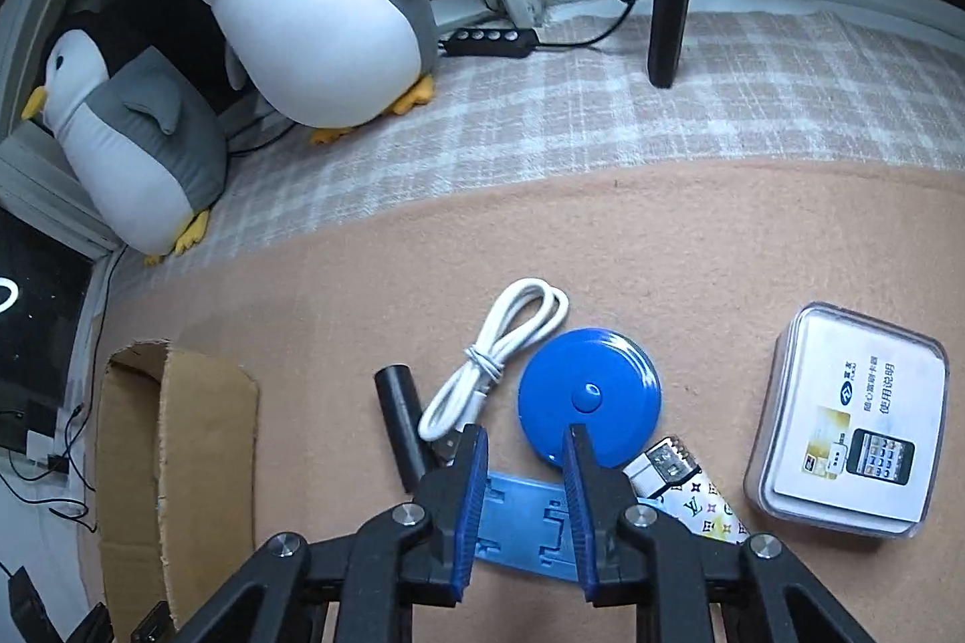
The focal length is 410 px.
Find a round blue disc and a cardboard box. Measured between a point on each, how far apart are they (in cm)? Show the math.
Round blue disc: pixel (590, 377), depth: about 14.1 cm
Cardboard box: pixel (178, 414), depth: about 14.2 cm
Gap across the image: about 18.9 cm
Depth gap = 14.2 - 14.1 = 0.1 cm
Total distance = sqrt(gap across the image^2 + depth gap^2) = sqrt(18.9^2 + 0.1^2) = 18.9 cm
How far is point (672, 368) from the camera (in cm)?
14.6
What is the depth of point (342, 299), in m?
0.204
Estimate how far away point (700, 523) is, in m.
0.116
